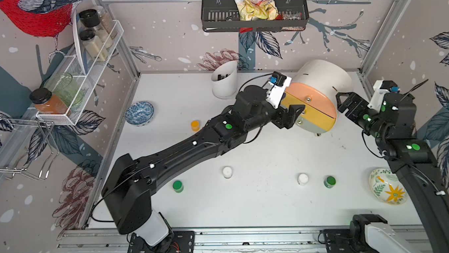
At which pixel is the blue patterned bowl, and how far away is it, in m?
(140, 113), 1.048 m
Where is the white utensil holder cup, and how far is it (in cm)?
(224, 75), 110.8 cm
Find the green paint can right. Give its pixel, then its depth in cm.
(330, 182), 83.9 cm
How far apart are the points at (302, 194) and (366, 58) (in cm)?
76.3
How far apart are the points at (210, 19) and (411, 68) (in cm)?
80.7
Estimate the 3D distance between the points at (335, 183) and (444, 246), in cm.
44.0
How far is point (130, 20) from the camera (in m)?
1.055
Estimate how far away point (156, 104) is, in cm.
109.1
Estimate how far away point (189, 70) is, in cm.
126.4
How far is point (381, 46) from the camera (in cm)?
112.6
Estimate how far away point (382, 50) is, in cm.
113.3
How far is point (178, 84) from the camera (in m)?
1.207
